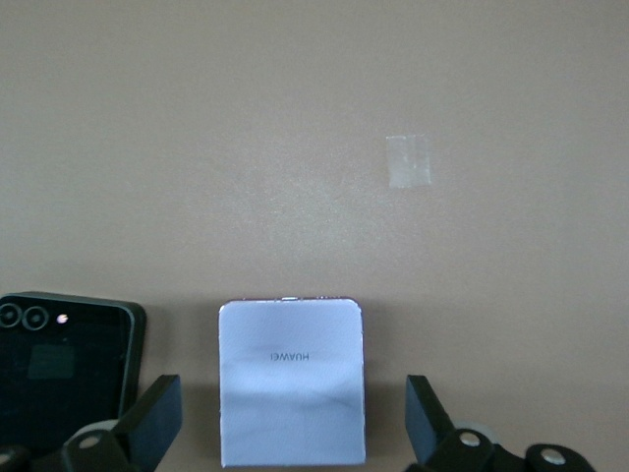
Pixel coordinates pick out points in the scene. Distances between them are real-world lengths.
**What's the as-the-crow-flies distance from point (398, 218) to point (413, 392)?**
0.105 m

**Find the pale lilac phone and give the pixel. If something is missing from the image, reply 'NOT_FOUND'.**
(290, 384)

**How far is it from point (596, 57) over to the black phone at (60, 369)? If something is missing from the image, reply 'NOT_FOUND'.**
0.344 m

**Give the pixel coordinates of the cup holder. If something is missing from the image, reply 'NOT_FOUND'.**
NOT_FOUND

